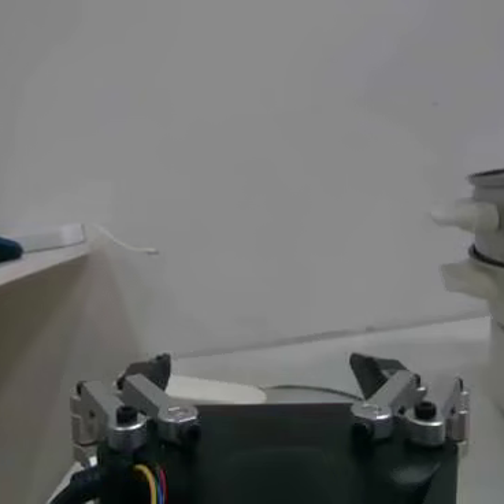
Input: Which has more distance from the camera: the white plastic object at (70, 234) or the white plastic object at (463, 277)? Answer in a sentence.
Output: The white plastic object at (70, 234) lies farther out.
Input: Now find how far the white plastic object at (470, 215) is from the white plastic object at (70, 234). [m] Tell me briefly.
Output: approx 0.511 metres
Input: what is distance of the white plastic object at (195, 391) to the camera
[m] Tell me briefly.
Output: 0.420 metres from the camera.
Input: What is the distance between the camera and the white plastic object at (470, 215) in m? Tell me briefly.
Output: Approximately 0.369 metres.
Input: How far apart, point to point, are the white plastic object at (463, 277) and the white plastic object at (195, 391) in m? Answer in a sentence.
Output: My estimate is 0.263 metres.
